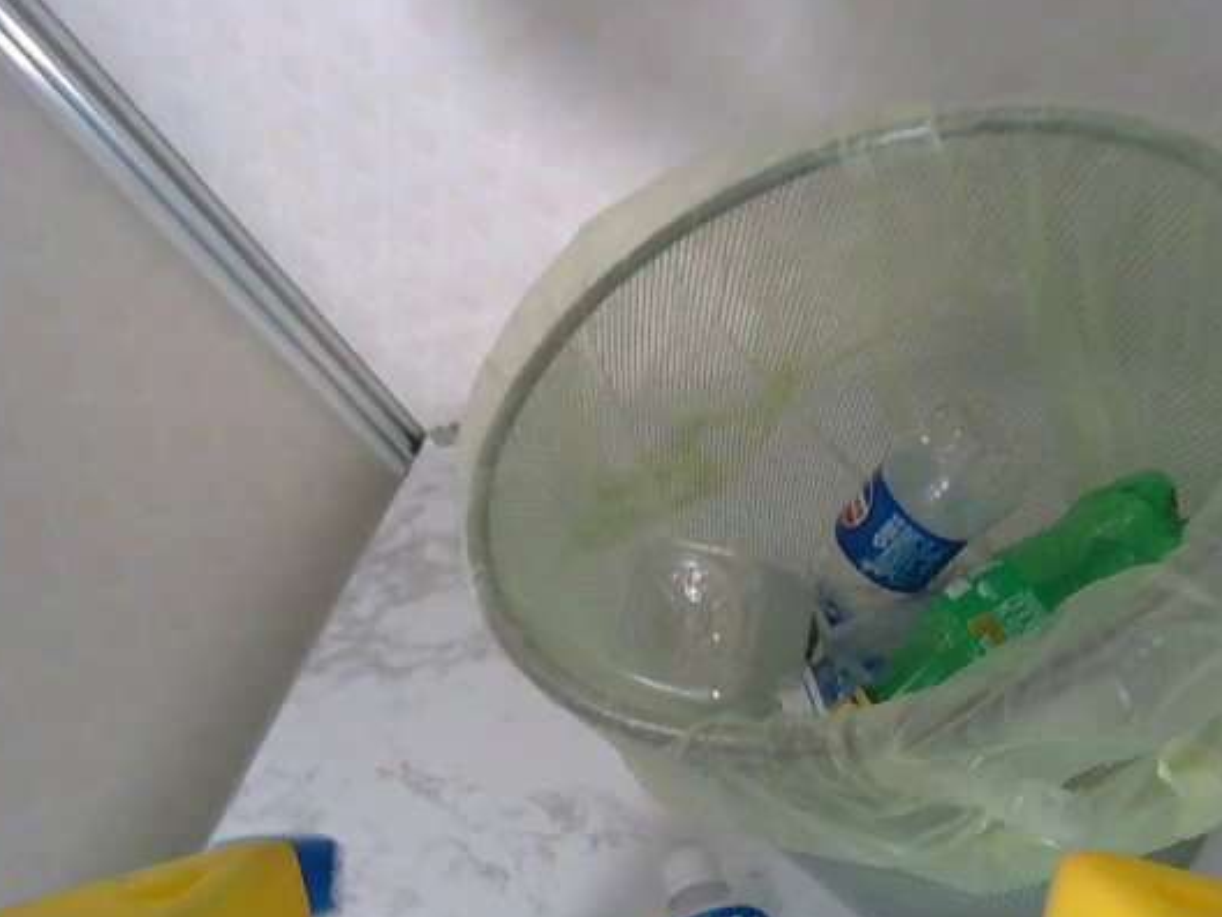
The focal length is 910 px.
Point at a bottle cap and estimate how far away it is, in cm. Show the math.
Pixel: (688, 867)
Edge pixels: (663, 877), (716, 859)
Size in the image = √((716 - 663)² + (877 - 859)²) = 56 px
Physical size ≈ 2.9 cm
Distance from the camera = focal length · physical size / size in the image = 910 · 2.9 / 56 = 47.1 cm
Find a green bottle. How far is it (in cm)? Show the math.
Pixel: (1125, 524)
Edge pixels: (896, 653), (1175, 497)
Size in the image = √((1175 - 896)² + (653 - 497)²) = 320 px
Physical size ≈ 12.1 cm
Distance from the camera = focal length · physical size / size in the image = 910 · 12.1 / 320 = 34.4 cm
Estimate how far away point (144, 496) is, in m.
0.729
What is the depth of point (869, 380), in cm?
43.3
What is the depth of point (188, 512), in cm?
76.3
